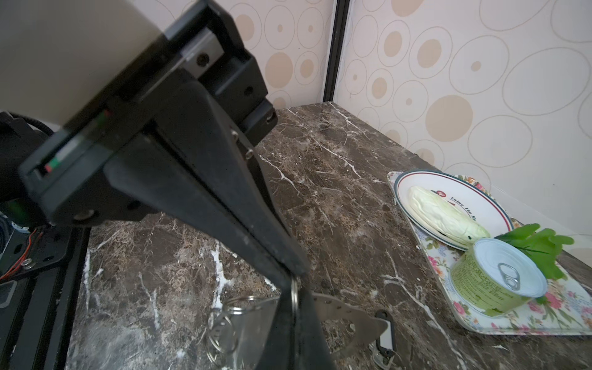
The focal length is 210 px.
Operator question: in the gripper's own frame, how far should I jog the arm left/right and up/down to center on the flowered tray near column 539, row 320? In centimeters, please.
32.7 right and 18.9 down
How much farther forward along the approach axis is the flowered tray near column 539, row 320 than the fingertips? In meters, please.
0.103
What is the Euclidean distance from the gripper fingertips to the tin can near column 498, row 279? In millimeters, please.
293
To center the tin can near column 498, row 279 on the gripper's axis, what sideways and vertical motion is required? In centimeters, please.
24.5 right and 12.0 down
